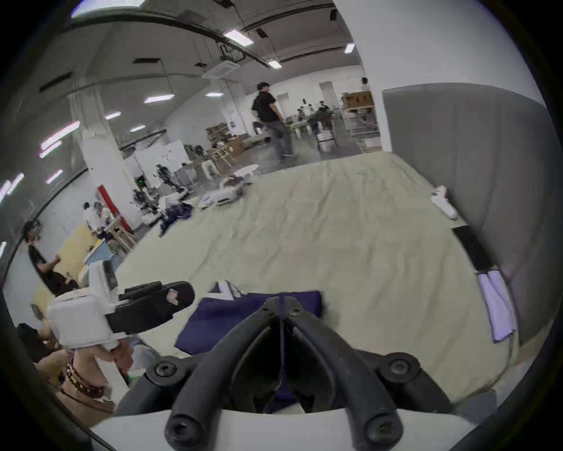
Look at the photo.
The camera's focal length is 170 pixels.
depth separation the spot at [345, 255] to the spot at [314, 203] = 8.9 inches
the spot at [331, 145] depth value = 110.0 inches
closer to viewer the spot at [332, 129] vs the spot at [237, 245] = The spot at [237, 245]
larger camera distance the spot at [308, 330] or the spot at [292, 185] = The spot at [292, 185]
dist the spot at [331, 145] to the spot at [332, 129] = 13.1 inches
dist the spot at [292, 185] to the spot at [314, 203] = 9.8 inches
